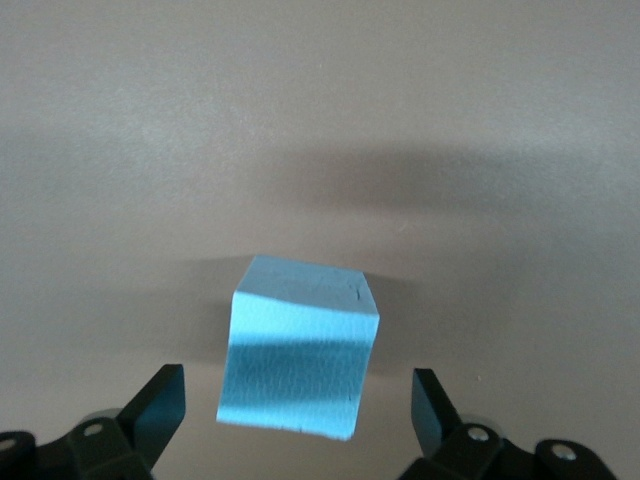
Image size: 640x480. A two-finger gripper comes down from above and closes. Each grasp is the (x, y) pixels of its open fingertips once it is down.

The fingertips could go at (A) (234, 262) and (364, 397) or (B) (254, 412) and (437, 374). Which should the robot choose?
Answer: A

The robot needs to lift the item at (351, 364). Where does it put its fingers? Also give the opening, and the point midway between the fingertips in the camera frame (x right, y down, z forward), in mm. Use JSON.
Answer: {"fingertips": [[216, 323], [380, 349]], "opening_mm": 77, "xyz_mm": [-11, 42, 178]}

